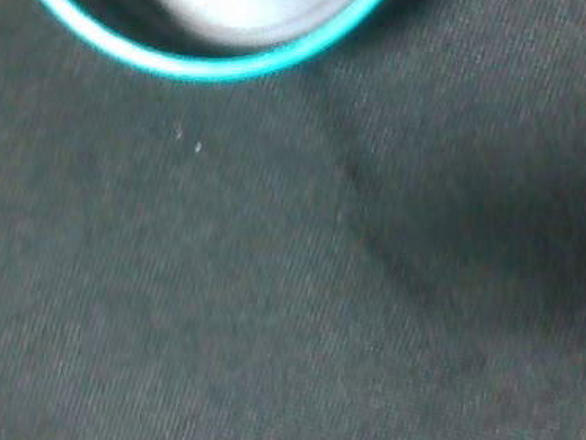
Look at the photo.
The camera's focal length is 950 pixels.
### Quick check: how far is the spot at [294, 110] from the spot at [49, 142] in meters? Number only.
0.08

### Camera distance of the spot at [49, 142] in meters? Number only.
0.31

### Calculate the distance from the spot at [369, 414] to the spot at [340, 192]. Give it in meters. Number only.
0.08

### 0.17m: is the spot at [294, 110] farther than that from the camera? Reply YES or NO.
YES.

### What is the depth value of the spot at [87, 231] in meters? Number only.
0.32

